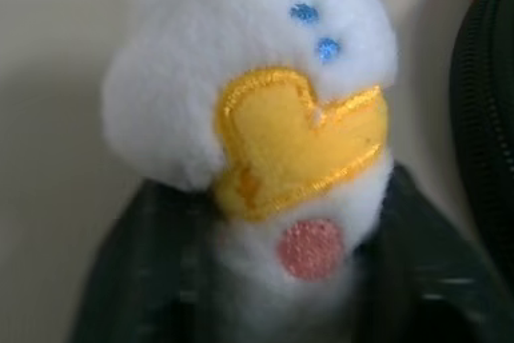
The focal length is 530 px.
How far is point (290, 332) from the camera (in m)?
0.072
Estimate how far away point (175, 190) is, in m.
0.075
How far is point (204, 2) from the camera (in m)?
0.072
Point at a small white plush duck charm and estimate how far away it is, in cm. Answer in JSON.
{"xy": [257, 114], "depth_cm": 6.7}
